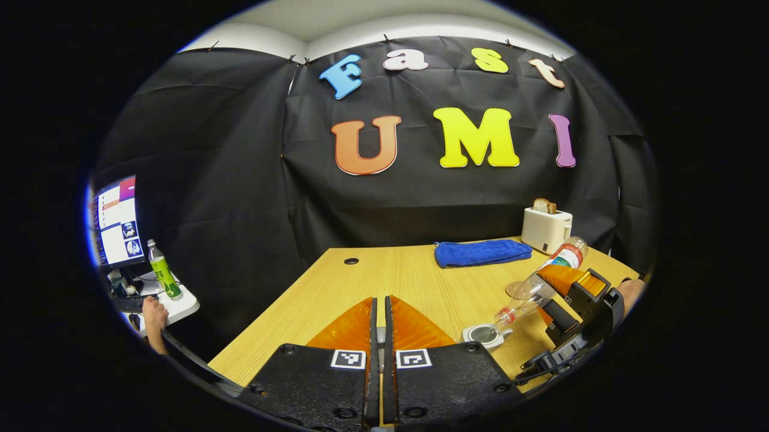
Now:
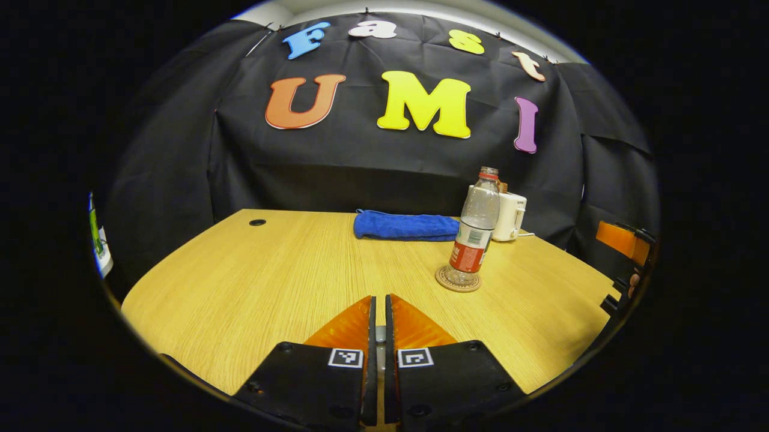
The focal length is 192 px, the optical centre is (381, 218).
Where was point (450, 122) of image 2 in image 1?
[501, 153]
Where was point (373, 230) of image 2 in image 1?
[454, 261]
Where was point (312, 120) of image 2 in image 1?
[382, 165]
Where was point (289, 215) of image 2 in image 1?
[376, 252]
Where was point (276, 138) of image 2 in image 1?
[353, 184]
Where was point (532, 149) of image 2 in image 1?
[572, 163]
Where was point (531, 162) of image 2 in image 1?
[573, 175]
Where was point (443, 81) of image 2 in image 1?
[487, 112]
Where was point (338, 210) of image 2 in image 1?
[417, 244]
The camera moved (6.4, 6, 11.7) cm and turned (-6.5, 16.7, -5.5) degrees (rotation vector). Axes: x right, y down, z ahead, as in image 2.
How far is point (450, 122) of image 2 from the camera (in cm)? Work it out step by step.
In image 1: (501, 153)
Lens distortion: too large to triangulate
Depth by eye ≈ 56.9 cm
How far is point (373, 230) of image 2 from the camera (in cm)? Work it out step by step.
In image 1: (454, 261)
Lens distortion: too large to triangulate
Depth by eye ≈ 48.2 cm
